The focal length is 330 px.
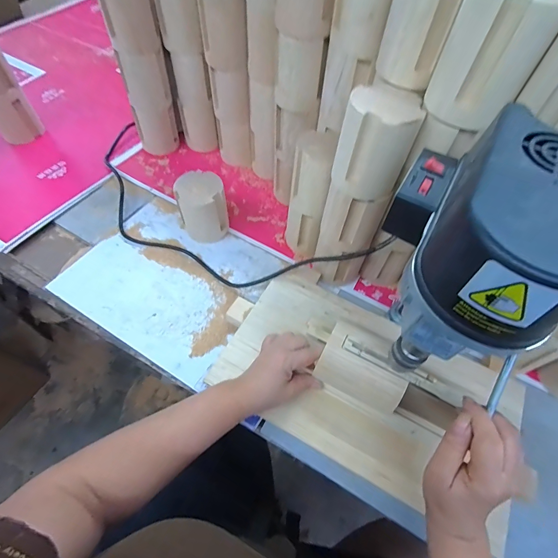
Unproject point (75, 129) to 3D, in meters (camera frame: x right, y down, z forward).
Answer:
(-0.458, -0.338, 0.759)

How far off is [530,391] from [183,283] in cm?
55.8

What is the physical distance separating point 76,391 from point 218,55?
1.09m

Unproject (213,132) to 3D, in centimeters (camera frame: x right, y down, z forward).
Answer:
(-13.7, -30.6, 69.8)

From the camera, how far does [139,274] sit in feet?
1.82

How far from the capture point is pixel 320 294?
0.52m

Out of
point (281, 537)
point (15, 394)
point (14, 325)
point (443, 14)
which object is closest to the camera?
point (443, 14)

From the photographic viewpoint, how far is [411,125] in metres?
0.33

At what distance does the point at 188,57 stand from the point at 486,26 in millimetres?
487

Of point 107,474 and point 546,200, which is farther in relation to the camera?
point 107,474

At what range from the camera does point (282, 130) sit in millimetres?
535

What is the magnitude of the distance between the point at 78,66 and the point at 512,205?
1106mm

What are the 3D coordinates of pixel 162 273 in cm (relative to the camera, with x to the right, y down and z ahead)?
(-19.5, -0.9, 55.8)

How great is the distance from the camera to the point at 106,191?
64.4 cm

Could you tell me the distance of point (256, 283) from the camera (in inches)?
21.35

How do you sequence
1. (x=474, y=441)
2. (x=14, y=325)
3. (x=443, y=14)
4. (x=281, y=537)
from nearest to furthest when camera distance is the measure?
1. (x=474, y=441)
2. (x=443, y=14)
3. (x=281, y=537)
4. (x=14, y=325)

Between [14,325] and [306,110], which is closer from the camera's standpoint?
[306,110]

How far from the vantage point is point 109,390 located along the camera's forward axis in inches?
44.36

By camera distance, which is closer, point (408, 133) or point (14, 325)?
point (408, 133)

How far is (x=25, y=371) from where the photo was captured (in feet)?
3.44

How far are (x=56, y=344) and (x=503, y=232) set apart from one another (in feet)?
4.50

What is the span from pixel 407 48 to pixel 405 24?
0.02 meters

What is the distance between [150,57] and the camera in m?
0.57
